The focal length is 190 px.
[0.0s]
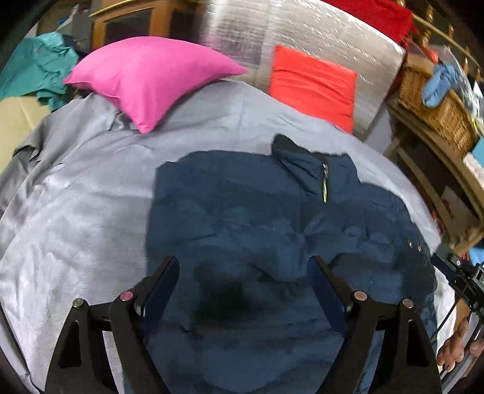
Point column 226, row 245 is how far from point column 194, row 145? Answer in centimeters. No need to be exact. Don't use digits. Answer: Twenty-four centimetres
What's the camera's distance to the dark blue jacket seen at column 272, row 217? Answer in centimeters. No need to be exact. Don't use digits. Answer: Nineteen centimetres
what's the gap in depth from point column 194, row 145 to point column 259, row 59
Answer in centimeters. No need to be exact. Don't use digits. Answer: Thirty-three centimetres
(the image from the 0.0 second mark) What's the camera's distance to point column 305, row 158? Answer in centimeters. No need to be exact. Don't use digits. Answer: Twenty-six centimetres
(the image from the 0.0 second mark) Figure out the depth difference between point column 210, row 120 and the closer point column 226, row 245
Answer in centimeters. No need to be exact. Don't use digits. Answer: Twenty-four centimetres
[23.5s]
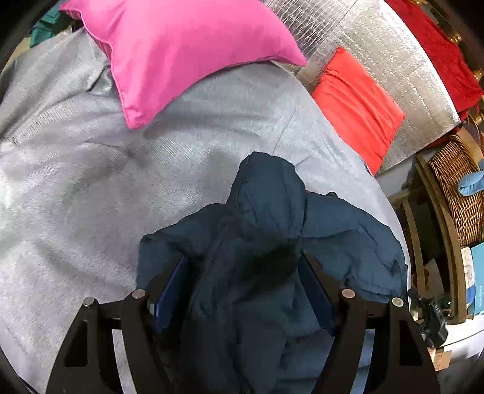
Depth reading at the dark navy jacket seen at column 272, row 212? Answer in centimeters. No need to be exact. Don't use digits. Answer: Thirteen centimetres
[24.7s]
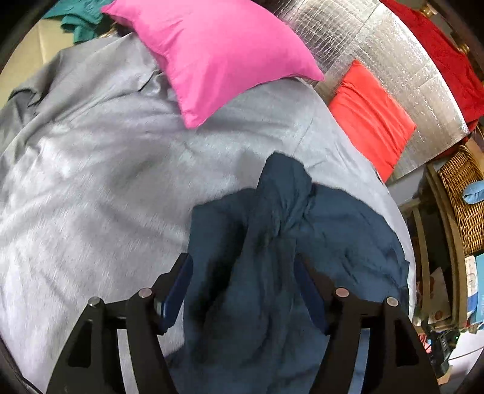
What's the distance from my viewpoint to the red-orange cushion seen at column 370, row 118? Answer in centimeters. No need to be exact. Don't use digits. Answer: Fifty centimetres
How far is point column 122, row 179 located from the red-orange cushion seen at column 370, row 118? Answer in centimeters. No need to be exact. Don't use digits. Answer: Seventy-six centimetres
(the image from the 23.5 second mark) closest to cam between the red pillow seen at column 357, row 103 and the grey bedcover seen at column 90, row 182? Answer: The grey bedcover
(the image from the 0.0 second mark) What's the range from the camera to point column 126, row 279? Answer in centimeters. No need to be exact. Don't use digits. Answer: Sixteen centimetres
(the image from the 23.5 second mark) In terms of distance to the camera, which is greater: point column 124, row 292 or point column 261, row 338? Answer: Point column 124, row 292
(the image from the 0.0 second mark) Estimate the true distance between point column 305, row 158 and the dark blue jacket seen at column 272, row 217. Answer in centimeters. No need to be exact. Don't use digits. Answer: Thirteen centimetres
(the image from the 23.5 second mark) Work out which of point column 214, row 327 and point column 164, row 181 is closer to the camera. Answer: Point column 214, row 327
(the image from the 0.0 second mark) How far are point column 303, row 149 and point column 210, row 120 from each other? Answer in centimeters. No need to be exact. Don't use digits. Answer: Twenty-four centimetres
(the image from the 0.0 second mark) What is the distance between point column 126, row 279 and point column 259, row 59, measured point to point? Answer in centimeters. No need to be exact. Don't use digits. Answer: Ninety-three centimetres
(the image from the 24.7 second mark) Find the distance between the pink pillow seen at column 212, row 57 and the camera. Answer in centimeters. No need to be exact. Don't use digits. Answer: Seventeen centimetres
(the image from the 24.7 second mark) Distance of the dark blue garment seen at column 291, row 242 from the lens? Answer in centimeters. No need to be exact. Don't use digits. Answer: Seventeen centimetres
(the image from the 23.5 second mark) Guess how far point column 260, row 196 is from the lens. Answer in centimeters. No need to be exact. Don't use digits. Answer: Thirteen centimetres
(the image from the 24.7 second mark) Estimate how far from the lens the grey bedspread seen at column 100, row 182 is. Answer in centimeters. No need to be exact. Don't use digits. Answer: Sixteen centimetres
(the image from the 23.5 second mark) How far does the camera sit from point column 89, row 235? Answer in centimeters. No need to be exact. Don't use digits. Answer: Eleven centimetres
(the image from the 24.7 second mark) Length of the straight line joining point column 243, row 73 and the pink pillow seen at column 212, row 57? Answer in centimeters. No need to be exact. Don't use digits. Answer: Six centimetres
